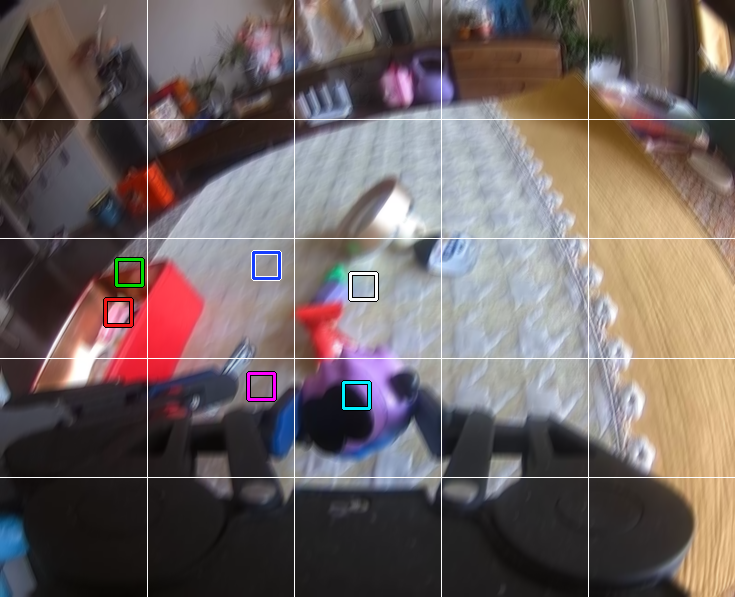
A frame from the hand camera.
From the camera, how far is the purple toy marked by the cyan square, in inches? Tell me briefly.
Depth: 4.7 inches.
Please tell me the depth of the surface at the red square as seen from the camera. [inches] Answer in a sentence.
It's about 13.3 inches away.
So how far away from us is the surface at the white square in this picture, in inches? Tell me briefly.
Approximately 10.9 inches.
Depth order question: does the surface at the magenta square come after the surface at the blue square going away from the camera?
no
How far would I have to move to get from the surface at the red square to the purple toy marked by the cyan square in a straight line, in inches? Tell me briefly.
14.4 inches
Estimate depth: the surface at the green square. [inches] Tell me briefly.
Close to 12.4 inches.
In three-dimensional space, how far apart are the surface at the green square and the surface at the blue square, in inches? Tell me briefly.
approx 6.4 inches
